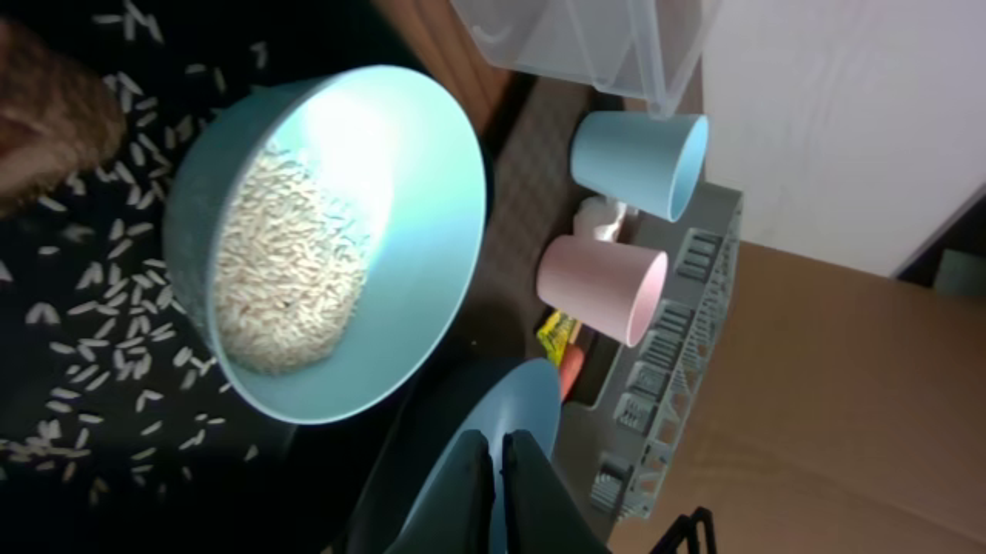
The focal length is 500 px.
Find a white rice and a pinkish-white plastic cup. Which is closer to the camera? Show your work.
White rice: pixel (288, 260), depth ~ 16.9 cm
Pinkish-white plastic cup: pixel (601, 277), depth ~ 35.9 cm
Comparison: 16.9 < 35.9
Closer to the camera: white rice
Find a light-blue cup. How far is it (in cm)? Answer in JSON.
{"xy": [638, 154], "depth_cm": 34.1}
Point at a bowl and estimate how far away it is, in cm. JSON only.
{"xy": [375, 117], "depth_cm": 18.8}
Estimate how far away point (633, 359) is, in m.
0.580
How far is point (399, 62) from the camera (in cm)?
21.4
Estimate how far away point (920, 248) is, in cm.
84.2
